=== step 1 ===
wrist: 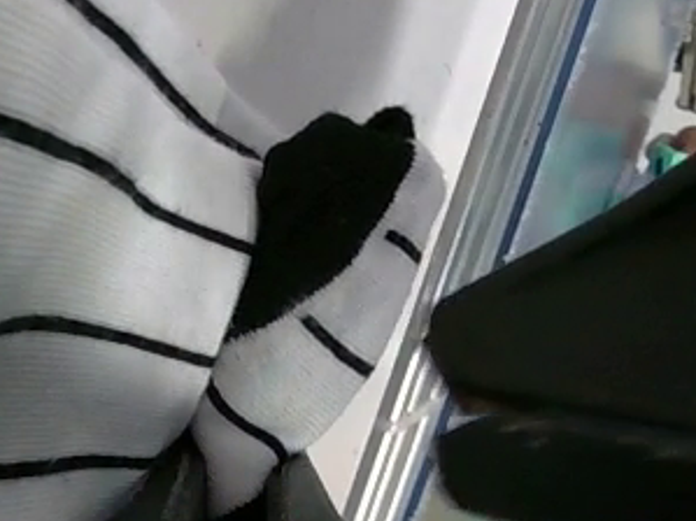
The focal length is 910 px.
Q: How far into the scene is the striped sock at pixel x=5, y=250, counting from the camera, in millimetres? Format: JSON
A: {"estimate_mm": 81}
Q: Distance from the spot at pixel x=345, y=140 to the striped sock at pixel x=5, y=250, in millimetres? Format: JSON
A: {"estimate_mm": 62}
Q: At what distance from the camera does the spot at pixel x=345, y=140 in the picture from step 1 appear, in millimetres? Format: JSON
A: {"estimate_mm": 133}
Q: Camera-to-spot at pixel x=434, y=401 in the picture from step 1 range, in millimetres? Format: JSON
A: {"estimate_mm": 330}
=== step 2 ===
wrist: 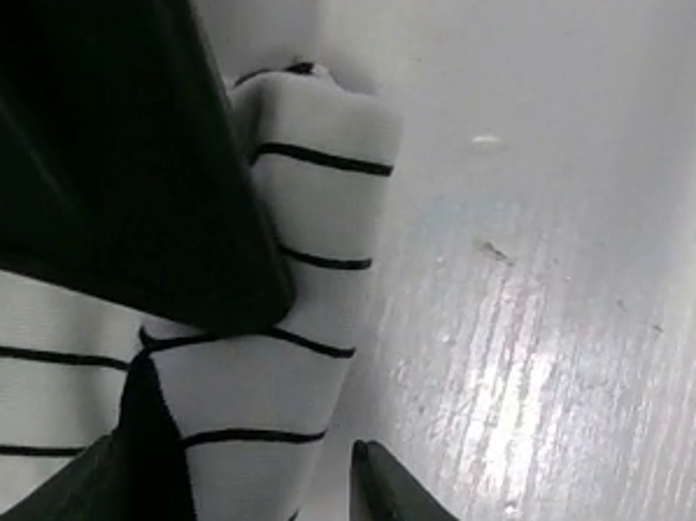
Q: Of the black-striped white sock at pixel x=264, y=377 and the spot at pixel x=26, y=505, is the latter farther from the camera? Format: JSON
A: {"estimate": false}
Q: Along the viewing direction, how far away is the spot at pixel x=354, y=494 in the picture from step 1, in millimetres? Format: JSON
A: {"estimate_mm": 282}
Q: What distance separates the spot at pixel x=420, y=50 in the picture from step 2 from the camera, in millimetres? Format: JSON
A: {"estimate_mm": 170}
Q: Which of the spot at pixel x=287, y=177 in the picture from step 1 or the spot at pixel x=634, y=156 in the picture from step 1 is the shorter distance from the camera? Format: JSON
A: {"estimate": "spot at pixel x=287, y=177 in the picture from step 1"}
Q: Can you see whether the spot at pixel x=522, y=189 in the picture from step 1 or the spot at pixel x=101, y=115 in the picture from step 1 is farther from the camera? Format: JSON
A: {"estimate": "spot at pixel x=522, y=189 in the picture from step 1"}
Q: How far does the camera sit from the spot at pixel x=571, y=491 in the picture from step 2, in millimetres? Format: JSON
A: {"estimate_mm": 179}
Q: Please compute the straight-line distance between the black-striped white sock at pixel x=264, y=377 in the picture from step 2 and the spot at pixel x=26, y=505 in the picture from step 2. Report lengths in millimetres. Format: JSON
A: {"estimate_mm": 55}
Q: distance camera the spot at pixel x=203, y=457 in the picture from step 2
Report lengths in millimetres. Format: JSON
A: {"estimate_mm": 150}
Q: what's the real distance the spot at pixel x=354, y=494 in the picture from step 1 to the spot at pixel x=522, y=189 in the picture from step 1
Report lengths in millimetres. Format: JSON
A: {"estimate_mm": 134}
